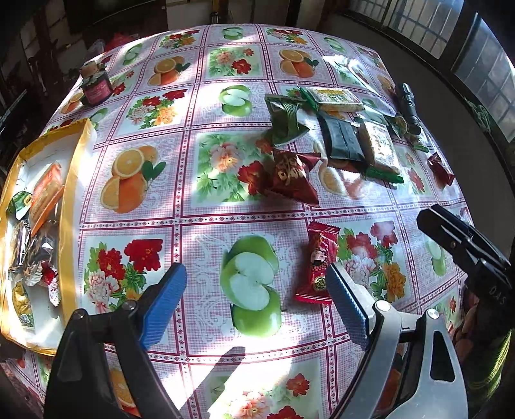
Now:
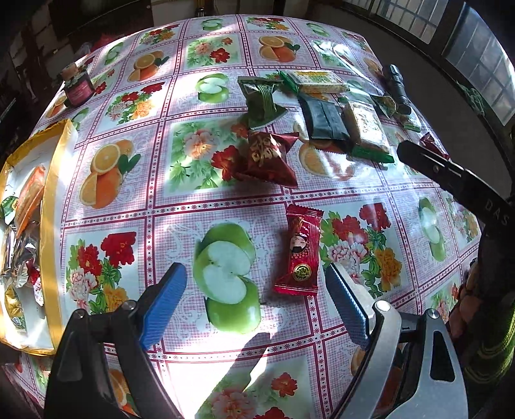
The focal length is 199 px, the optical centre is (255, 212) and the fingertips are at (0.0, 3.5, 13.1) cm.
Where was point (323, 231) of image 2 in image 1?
[339, 246]
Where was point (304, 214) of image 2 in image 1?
[323, 230]
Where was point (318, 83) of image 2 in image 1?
[336, 102]
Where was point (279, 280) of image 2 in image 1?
[300, 289]
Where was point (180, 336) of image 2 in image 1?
[205, 339]
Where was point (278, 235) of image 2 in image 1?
[299, 249]
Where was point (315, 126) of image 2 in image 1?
[333, 146]
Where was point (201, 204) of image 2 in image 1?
[229, 216]
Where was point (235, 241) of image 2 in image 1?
[260, 253]
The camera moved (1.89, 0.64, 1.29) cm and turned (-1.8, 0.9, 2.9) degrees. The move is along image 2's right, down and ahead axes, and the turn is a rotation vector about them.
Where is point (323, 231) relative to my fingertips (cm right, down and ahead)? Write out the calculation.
Same point in image 1: (339, 246)
Lens distortion: too large to triangulate
Depth ≈ 16.3 cm
Right of the camera ≈ 5.8 cm
Down from the camera ≈ 1.6 cm
From the fingertips = (right, down, depth) - fingertips = (5.8, 1.6, 16.3) - (0.0, 3.5, 13.1) = (5.8, -1.9, 3.2) cm
Between the fingers? no
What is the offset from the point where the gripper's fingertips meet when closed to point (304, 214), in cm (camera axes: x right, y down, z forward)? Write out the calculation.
Same point in image 1: (323, 230)
Lens distortion: too large to triangulate
Depth ≈ 15.2 cm
Right of the camera = (x - centre x) * depth / focal length = (304 - 255) * 15.2 / 199 = 3.7 cm
Down from the camera = (y - centre y) * depth / focal length = (214 - 212) * 15.2 / 199 = 0.2 cm
From the fingertips = (right, down, depth) - fingertips = (3.7, 0.2, 15.2) - (0.0, 3.5, 13.1) = (3.7, -3.3, 2.1) cm
Between the fingers? no
